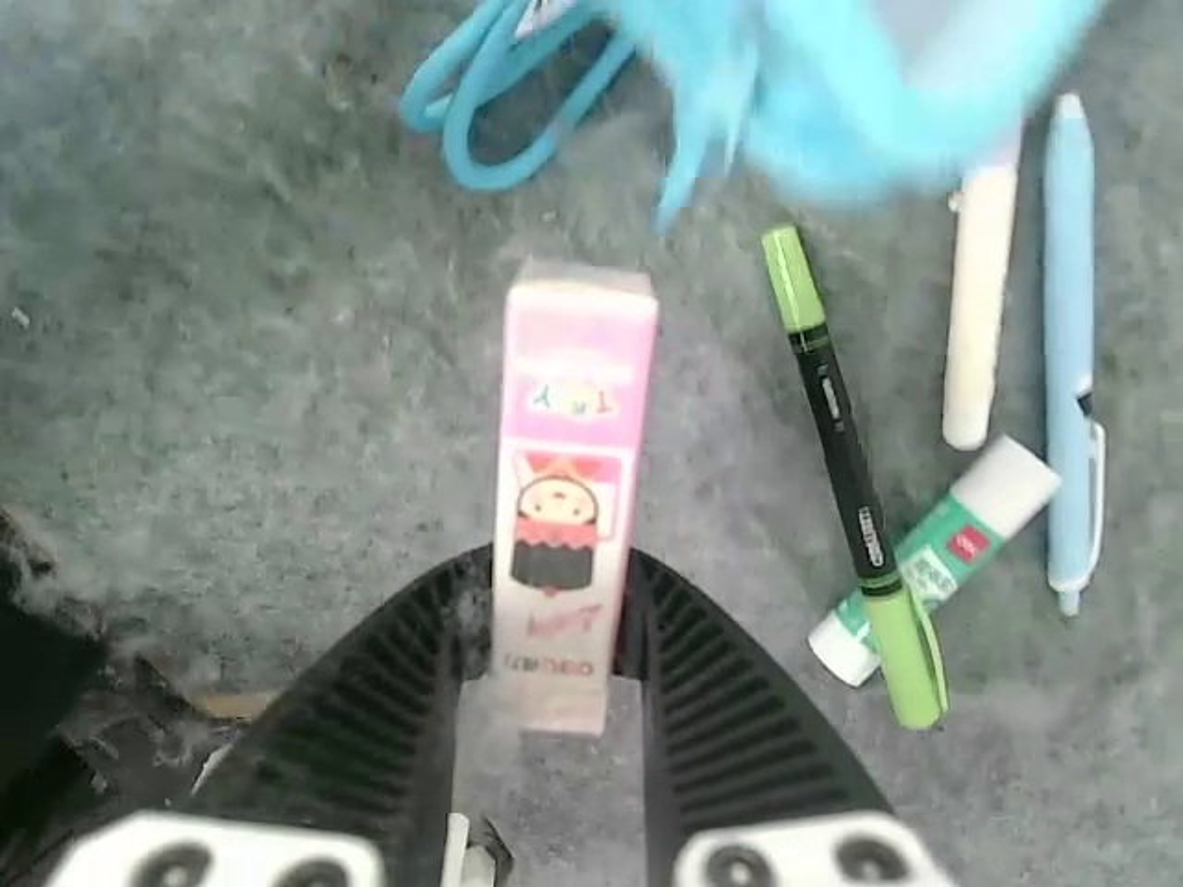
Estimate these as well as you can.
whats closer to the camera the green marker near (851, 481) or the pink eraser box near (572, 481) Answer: the pink eraser box
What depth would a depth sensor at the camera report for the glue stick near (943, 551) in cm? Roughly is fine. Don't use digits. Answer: twenty-three centimetres
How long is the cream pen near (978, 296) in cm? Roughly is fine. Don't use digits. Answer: seven centimetres
